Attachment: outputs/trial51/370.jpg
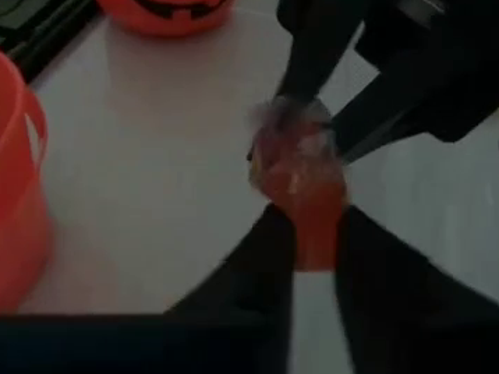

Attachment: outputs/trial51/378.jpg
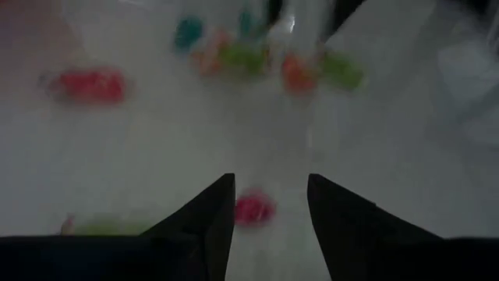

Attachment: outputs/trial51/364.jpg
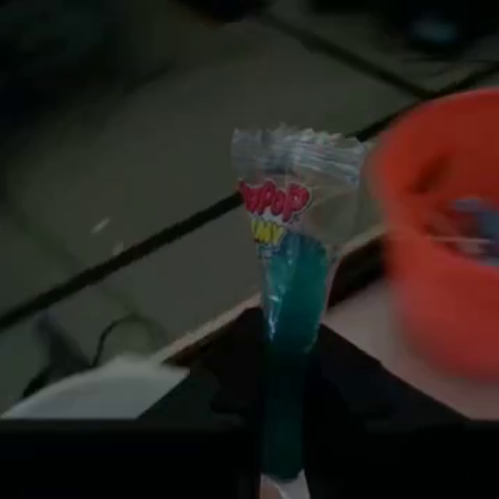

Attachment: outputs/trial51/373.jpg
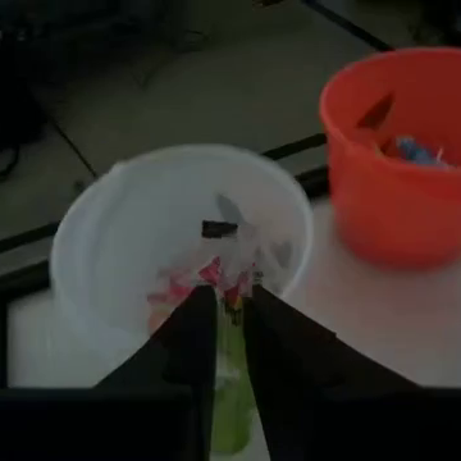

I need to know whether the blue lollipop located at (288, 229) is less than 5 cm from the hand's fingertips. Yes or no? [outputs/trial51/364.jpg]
Yes

